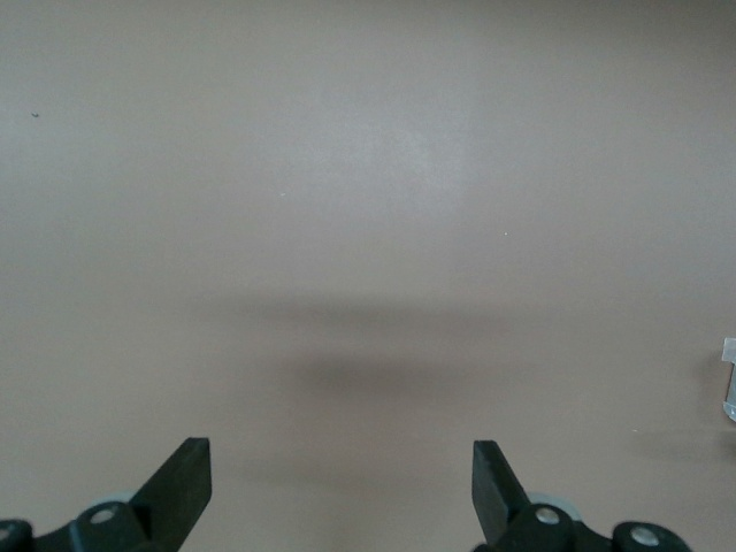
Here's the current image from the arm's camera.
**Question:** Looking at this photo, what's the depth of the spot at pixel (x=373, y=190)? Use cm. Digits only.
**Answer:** 53.5

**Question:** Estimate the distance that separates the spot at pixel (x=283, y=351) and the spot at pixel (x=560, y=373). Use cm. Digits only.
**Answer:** 35.3

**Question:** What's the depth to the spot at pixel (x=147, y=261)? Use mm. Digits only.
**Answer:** 555

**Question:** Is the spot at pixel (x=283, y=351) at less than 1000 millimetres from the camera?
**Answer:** yep

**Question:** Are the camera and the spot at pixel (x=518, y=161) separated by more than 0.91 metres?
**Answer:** nope

